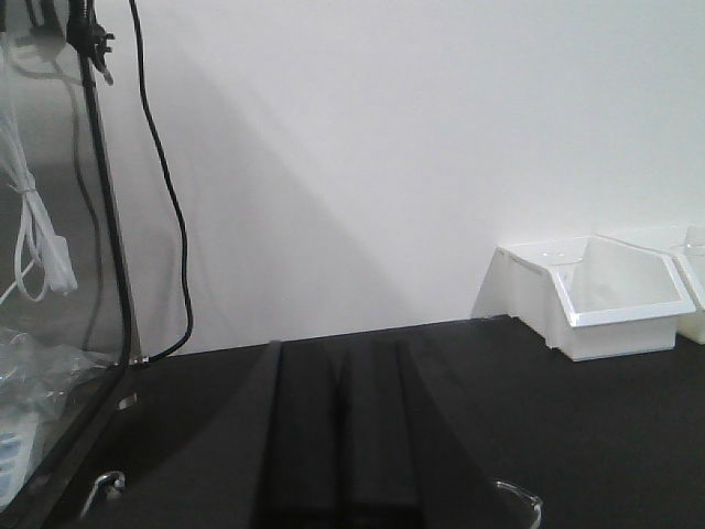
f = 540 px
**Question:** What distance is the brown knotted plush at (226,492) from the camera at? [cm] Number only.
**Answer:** not found

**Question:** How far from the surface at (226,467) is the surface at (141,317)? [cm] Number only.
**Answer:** 81.1

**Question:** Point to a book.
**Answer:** no book in view

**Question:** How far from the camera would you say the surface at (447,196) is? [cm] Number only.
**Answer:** 83.9

